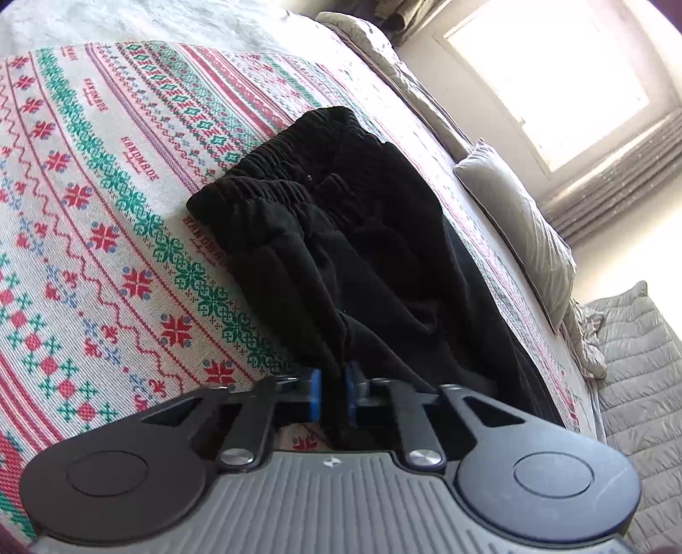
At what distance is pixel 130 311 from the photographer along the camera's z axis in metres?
0.119

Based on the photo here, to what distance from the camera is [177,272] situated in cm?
14.4

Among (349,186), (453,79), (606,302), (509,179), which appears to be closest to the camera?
(349,186)

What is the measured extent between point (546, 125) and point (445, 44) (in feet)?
3.253

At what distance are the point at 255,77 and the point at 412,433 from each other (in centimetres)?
37.4

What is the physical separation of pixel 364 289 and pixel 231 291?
0.092 m

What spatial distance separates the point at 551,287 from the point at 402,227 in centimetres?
87.6

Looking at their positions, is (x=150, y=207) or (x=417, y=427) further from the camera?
(x=150, y=207)

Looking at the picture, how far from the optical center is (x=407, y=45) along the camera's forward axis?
1.816 m

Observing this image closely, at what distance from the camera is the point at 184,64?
22.0cm

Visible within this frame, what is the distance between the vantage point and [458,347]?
268mm

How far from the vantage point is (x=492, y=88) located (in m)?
1.847

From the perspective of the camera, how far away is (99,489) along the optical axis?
0.040 m

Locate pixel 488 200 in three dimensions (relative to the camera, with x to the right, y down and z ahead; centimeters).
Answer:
(43.9, -26.2, 80.2)

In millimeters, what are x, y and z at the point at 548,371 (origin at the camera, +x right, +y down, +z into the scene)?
(457, 168, 550)

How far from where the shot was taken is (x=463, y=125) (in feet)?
6.720

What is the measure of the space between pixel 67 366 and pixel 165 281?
0.064 m

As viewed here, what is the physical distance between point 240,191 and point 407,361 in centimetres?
16.0

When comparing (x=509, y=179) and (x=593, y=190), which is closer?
(x=509, y=179)

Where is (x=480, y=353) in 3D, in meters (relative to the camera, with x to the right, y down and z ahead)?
(0.139, 0.058, 0.276)

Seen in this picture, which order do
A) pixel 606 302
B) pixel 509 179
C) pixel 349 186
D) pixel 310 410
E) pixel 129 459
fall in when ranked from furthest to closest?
pixel 606 302, pixel 509 179, pixel 349 186, pixel 310 410, pixel 129 459

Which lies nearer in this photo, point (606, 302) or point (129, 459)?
point (129, 459)

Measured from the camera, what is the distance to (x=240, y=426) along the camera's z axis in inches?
2.79
